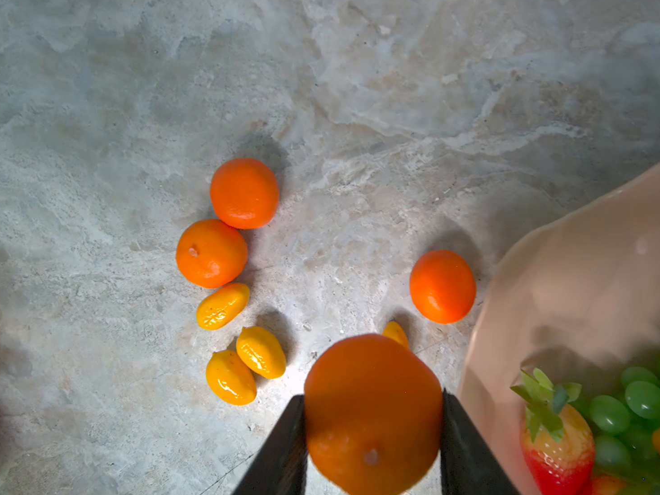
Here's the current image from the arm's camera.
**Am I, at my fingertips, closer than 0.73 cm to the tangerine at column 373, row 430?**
No

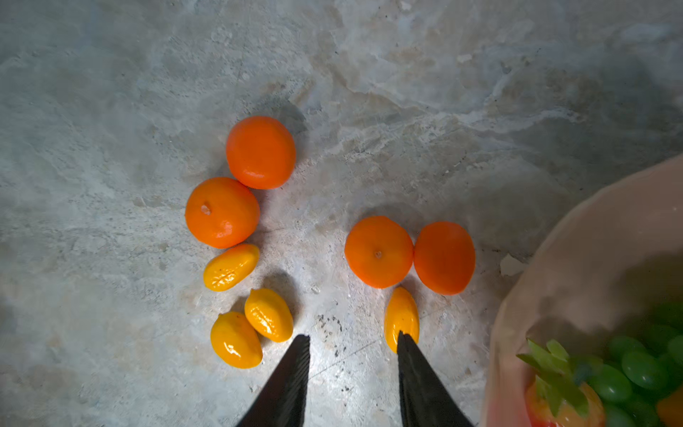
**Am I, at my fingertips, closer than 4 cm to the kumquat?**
No

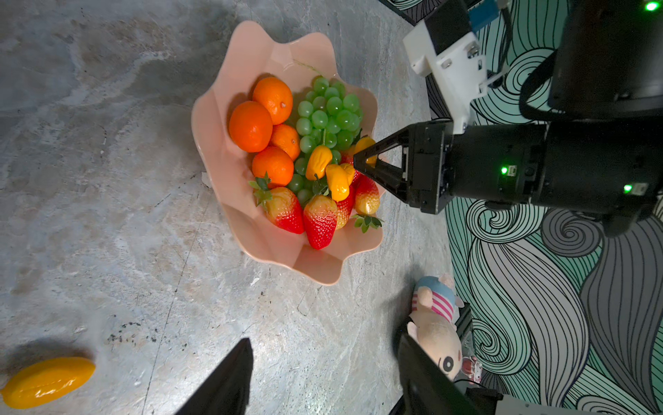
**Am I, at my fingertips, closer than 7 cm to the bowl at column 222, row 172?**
No

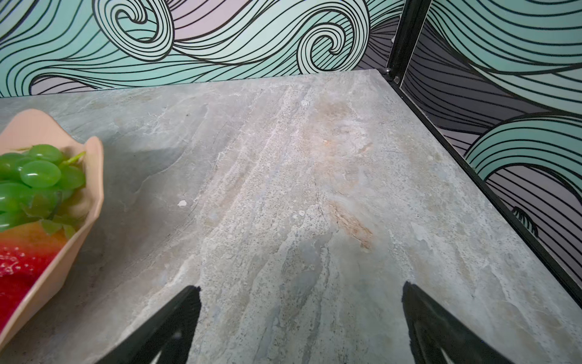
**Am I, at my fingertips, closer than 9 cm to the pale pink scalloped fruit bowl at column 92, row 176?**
No

